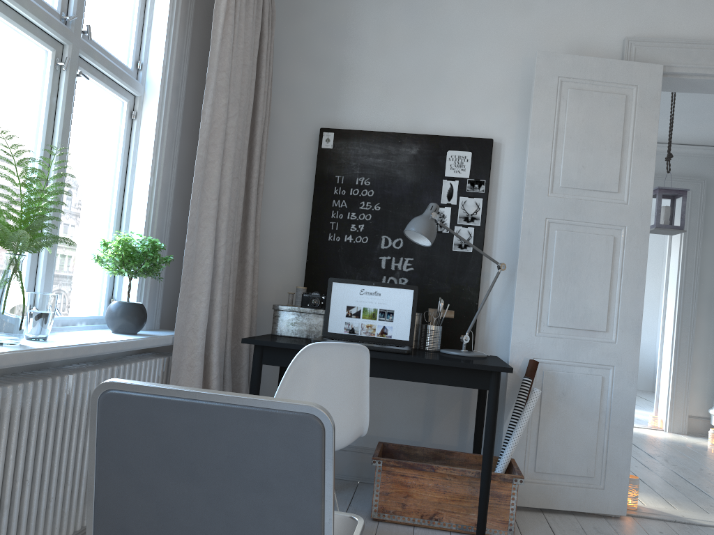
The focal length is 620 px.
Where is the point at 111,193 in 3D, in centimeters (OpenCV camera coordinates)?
(-103, -36, 259)

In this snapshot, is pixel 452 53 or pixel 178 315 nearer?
pixel 178 315

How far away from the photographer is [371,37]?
11.4 ft

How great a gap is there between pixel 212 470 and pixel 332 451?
0.69 ft

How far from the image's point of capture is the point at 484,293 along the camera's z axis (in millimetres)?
3336

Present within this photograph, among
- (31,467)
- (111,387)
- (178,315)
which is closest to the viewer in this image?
(111,387)

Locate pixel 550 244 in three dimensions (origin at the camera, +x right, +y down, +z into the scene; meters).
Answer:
(0.99, -0.17, 3.17)

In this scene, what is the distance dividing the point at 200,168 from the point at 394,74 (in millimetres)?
1384

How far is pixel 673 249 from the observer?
246 inches

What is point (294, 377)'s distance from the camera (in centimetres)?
210

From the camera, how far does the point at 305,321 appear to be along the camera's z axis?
121 inches

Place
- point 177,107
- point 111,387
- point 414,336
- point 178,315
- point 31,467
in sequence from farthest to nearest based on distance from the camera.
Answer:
1. point 414,336
2. point 177,107
3. point 178,315
4. point 31,467
5. point 111,387

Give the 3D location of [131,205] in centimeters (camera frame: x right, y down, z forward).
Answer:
(-97, -32, 266)

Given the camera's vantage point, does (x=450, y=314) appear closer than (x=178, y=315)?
No

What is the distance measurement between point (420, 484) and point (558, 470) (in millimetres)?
835

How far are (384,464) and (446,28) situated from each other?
2349 millimetres

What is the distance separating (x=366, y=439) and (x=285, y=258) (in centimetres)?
110

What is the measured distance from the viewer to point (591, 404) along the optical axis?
3.14 m

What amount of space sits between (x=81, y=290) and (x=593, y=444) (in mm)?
2516

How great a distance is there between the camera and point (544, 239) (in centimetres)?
316

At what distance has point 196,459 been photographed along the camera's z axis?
104 centimetres

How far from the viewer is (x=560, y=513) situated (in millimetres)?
3134

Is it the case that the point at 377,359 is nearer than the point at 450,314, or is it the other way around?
the point at 377,359
